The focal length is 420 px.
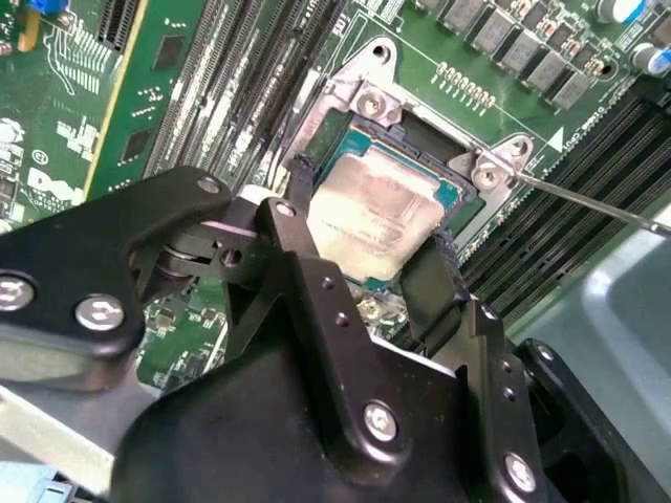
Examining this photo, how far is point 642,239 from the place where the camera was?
0.513 ft

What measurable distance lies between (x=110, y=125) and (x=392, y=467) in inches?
3.95

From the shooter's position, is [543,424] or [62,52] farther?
[62,52]

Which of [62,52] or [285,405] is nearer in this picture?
[285,405]

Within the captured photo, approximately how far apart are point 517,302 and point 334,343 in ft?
0.424

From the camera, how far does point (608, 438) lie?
0.093m

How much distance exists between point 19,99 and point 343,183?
0.107 meters

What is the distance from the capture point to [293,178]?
12.7cm

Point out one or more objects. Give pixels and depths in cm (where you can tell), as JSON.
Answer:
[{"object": "thin locking lever", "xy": [587, 203]}, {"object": "cpu", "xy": [377, 203], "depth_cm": 14.1}]

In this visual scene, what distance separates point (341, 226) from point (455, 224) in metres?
0.044

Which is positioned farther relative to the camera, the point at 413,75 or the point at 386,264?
the point at 386,264

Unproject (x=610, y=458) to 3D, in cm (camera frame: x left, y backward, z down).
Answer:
(-6.0, -8.9, 4.5)

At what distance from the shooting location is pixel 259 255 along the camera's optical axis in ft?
0.344

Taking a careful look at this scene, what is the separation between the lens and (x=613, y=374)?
0.144 meters

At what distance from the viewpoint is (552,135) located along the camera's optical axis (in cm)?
13.6

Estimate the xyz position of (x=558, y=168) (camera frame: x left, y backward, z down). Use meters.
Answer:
(-0.078, -0.143, -0.028)

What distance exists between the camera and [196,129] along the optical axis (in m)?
0.133

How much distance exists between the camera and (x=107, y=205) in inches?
3.15
